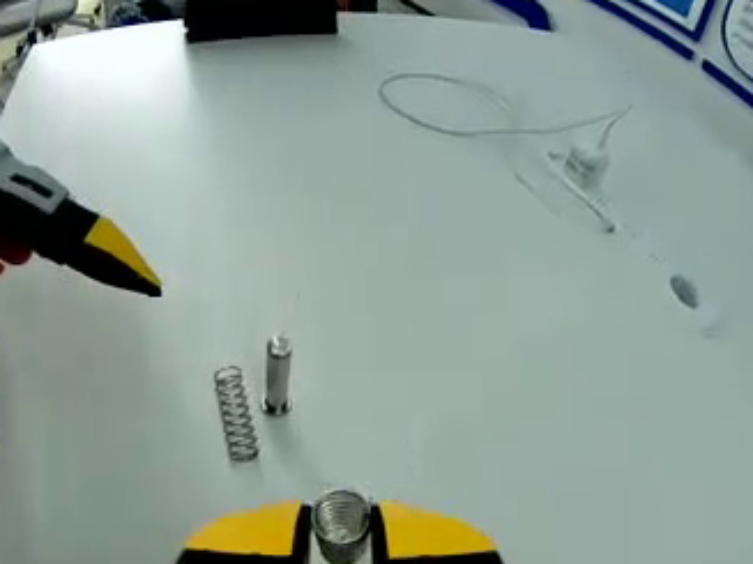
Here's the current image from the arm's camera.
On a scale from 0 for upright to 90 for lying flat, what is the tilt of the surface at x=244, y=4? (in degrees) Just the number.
2
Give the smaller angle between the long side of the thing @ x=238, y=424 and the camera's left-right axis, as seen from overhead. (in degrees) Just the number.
69
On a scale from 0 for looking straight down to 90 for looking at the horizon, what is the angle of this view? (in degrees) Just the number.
44
